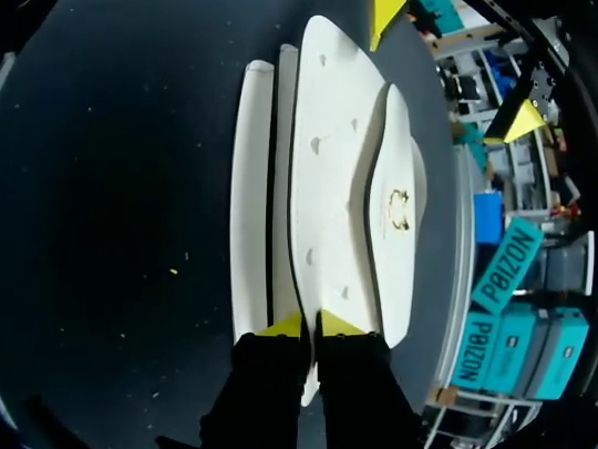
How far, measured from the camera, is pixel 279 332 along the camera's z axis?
0.084 metres

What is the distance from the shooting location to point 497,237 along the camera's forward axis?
0.618m

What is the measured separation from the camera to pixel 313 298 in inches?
4.01

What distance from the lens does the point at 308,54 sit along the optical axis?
90mm

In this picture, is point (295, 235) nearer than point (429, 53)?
Yes

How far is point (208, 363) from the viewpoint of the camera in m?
0.112

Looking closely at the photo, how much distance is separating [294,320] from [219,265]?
5.2 cm

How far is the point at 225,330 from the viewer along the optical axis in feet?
0.395

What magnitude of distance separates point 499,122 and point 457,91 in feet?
7.089

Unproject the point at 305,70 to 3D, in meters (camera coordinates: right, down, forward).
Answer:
(0.002, -0.069, 0.089)

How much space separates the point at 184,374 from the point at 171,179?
0.347 feet

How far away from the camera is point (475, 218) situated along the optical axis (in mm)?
689

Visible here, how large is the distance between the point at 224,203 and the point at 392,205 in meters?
0.104

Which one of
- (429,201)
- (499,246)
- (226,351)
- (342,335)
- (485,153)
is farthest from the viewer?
(485,153)

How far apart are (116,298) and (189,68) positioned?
0.129m

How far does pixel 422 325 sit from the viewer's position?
1.033ft

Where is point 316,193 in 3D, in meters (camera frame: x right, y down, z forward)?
(0.007, -0.013, 0.100)

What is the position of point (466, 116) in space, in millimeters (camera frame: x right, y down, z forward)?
(1948, -1266, 2019)

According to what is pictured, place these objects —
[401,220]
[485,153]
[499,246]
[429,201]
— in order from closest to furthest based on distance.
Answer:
1. [401,220]
2. [429,201]
3. [499,246]
4. [485,153]

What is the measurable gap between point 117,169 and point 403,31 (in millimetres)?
553

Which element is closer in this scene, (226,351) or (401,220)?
(226,351)

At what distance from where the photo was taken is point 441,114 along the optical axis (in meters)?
0.423

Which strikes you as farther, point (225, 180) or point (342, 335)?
point (225, 180)
